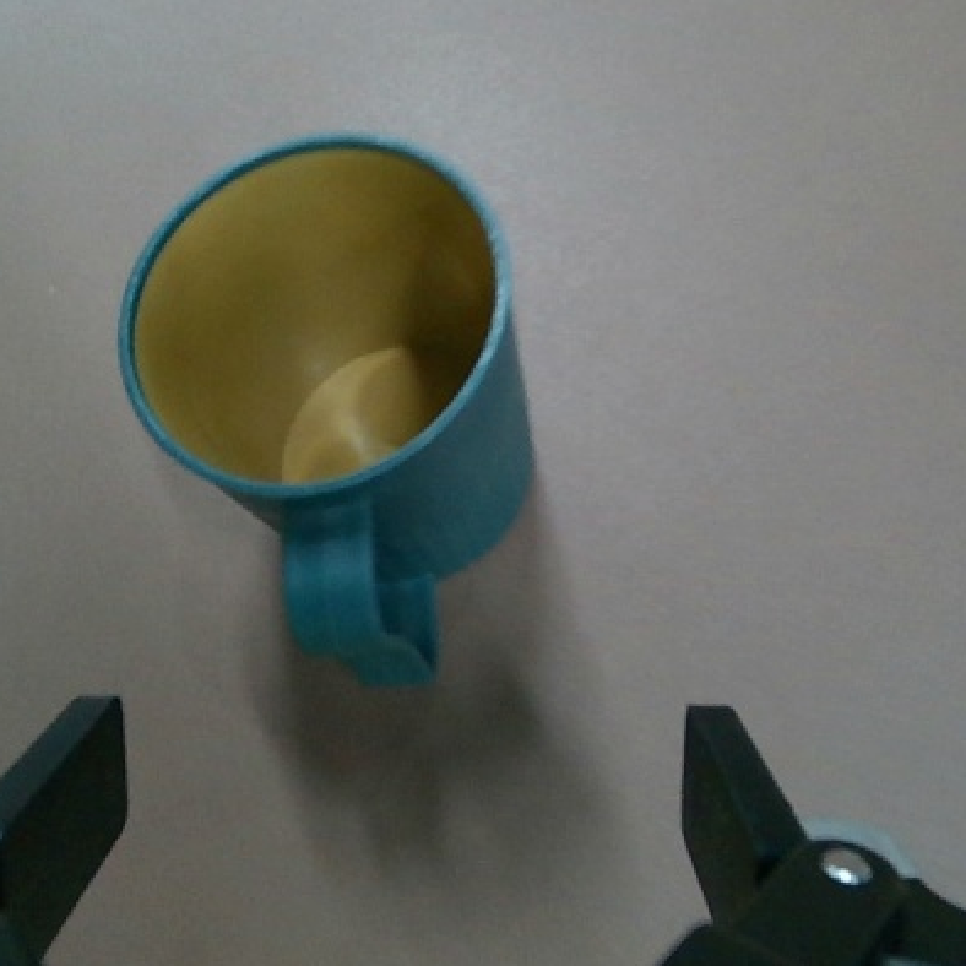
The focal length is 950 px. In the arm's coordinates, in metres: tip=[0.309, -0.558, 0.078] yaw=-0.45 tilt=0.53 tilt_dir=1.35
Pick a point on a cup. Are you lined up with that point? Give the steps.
Cup: pixel (319, 351)
Where the gripper would land: (473, 780)
Gap right in the picture ≈ -0.039 m
Gap up in the picture ≈ 0.115 m
Picture right, in the arm's axes = (cos(yaw), sin(yaw)) = (cos(-0.45), sin(-0.45)) = (0.900, -0.435)
Picture up, in the arm's axes = (-sin(yaw), cos(yaw)) = (0.435, 0.900)
Move = gap right * picture right + gap up * picture up = -0.039 * (0.900, -0.435) + 0.115 * (0.435, 0.900) = (0.015, 0.120) m
Goal = tip + move = (0.309, -0.558) + (0.015, 0.120) = (0.324, -0.438) m
Distance to move = sqrt(0.015^2 + 0.120^2) = 0.121 m
Lined up (within 0.02 m)? 0.121 >= 0.02, so no
